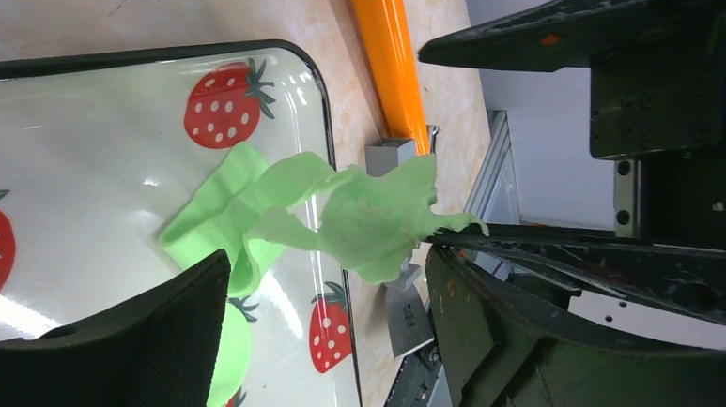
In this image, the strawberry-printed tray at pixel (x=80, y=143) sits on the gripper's left.
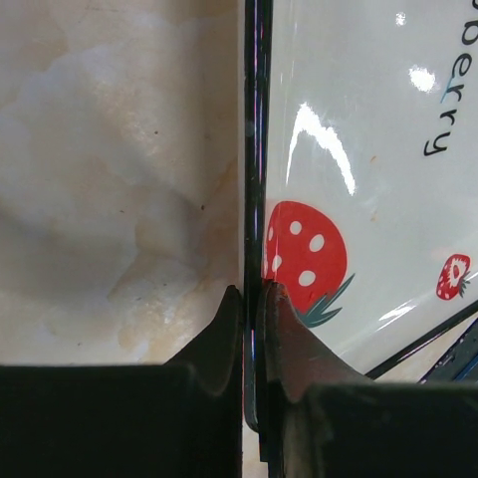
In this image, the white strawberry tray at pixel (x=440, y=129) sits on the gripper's right.
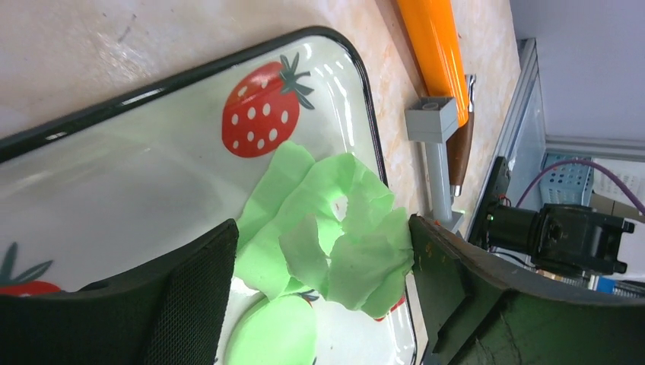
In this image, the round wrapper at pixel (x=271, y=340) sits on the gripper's left.
